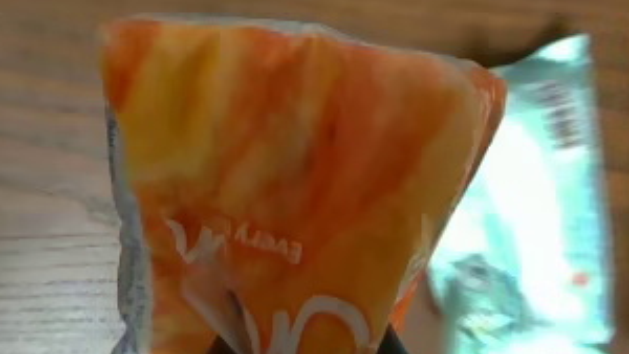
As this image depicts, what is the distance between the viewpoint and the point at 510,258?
0.808 feet

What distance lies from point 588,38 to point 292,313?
0.22 metres

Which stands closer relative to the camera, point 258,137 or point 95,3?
point 258,137

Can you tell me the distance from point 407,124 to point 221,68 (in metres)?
0.03

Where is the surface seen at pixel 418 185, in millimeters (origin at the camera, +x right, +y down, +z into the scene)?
(13, 1, 84)

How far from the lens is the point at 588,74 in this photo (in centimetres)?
26.7

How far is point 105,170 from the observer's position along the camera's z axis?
22.0 cm

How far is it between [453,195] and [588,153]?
7.00 inches

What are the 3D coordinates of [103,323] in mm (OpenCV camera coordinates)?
(-72, 50, 233)

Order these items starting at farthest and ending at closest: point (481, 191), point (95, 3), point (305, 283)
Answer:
point (481, 191), point (95, 3), point (305, 283)

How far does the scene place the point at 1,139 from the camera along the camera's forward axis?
0.680 feet

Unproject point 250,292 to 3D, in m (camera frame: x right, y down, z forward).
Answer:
(-0.008, 0.014, 0.083)

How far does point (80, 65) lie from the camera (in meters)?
0.21

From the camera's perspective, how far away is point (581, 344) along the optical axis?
26.2 centimetres

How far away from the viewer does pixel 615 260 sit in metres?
0.29

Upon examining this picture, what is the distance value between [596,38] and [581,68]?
0.02m

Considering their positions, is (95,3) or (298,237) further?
(95,3)

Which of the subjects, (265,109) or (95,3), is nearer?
(265,109)

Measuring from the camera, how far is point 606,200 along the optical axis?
0.28 m

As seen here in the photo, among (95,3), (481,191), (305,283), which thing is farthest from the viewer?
(481,191)

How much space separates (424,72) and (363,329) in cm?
3.3

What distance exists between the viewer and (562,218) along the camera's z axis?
9.53 inches

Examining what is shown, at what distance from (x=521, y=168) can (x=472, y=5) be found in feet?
0.20
